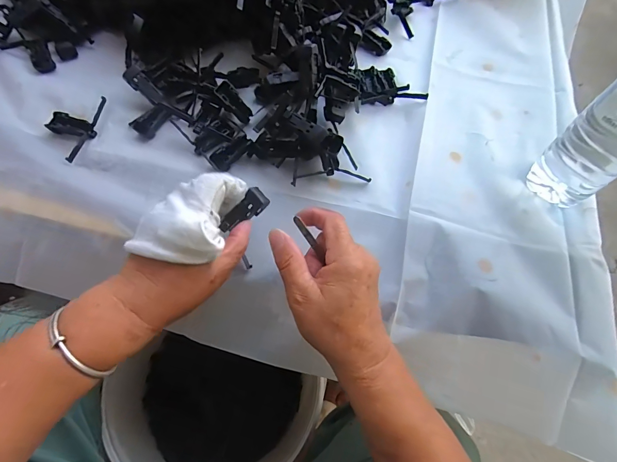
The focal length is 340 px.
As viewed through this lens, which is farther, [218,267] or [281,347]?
[281,347]

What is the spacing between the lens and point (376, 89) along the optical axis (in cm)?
41.1

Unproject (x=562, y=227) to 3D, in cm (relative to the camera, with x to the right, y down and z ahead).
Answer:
(26.3, -0.3, 35.3)

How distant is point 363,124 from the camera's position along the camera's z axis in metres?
0.403

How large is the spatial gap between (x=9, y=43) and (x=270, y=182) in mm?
371

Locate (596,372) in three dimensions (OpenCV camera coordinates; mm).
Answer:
(244, 120, 288)

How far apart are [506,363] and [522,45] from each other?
1.428 feet

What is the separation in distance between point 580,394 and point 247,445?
451mm

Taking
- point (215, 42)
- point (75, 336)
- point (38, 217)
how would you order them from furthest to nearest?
point (215, 42), point (38, 217), point (75, 336)

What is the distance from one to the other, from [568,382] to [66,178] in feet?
1.653

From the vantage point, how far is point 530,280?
32.4 centimetres

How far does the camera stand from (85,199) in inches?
13.24

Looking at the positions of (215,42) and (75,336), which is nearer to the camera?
(75,336)

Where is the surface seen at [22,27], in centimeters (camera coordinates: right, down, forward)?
(-35.1, -25.1, 41.9)

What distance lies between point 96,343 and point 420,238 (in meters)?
0.283

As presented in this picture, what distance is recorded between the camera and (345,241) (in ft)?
0.826

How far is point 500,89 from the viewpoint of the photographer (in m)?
0.440

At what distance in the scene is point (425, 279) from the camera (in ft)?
1.054

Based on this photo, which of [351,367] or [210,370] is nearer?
[351,367]

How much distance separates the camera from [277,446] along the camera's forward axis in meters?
0.552

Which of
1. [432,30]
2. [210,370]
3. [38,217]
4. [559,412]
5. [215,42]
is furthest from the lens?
[210,370]

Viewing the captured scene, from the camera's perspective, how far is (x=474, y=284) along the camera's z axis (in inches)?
12.28

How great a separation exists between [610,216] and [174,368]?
1.235 meters
